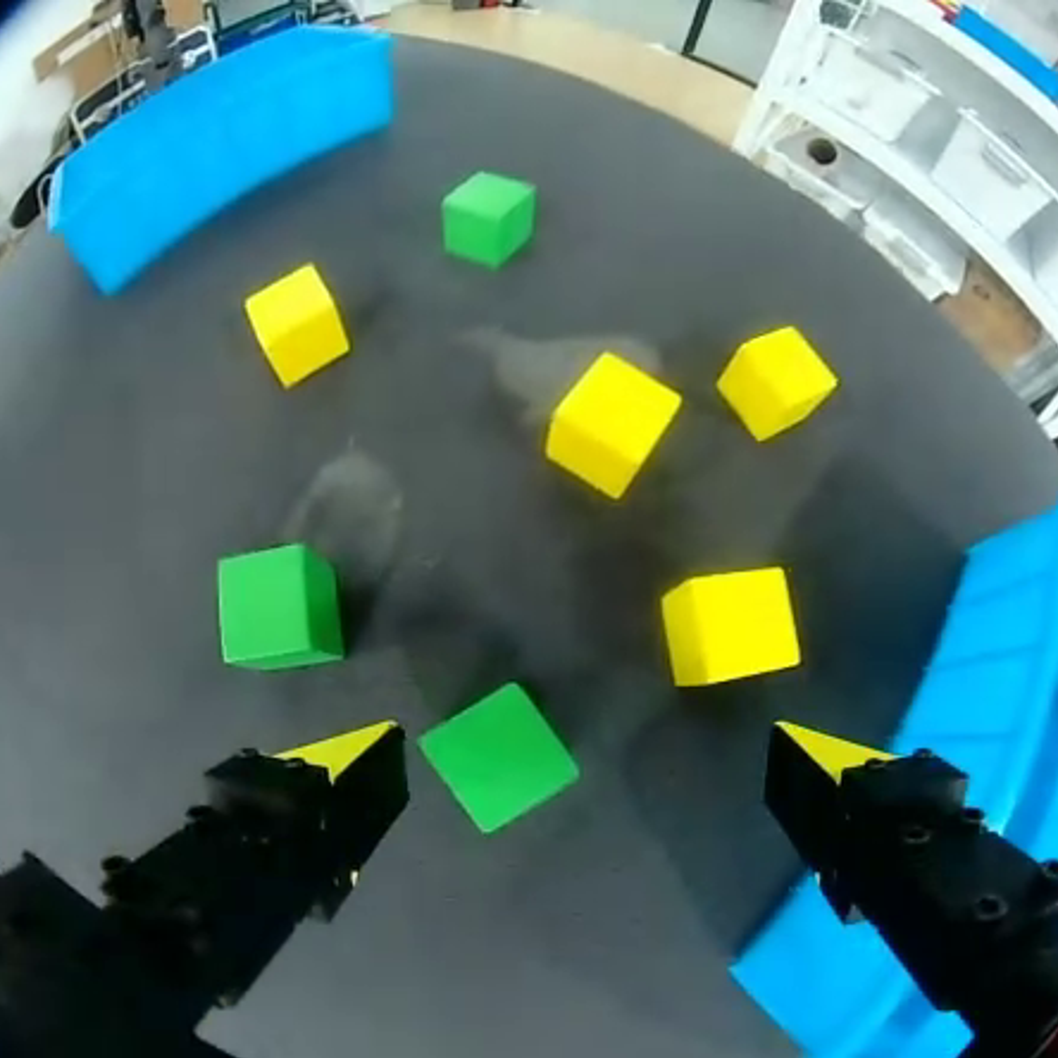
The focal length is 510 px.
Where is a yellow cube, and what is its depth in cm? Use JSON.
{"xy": [730, 627], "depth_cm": 13.3}
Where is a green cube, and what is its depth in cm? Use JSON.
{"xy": [499, 751], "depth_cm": 11.4}
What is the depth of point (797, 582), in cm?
17.3
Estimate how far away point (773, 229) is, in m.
0.23
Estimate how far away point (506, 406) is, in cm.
17.2
